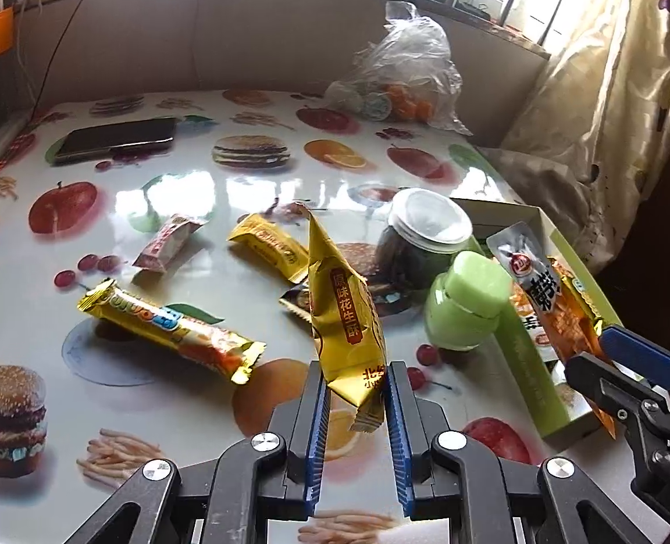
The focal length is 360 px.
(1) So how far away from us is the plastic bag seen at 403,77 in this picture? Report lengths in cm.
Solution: 48.6 cm.
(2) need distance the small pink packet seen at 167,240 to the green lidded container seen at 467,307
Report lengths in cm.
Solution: 22.7 cm.
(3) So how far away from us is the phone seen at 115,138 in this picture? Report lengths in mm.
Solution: 361 mm.
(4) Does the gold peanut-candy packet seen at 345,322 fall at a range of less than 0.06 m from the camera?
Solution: No.
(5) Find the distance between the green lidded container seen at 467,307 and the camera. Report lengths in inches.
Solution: 9.0 in.
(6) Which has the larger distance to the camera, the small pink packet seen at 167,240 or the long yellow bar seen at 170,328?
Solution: The small pink packet.
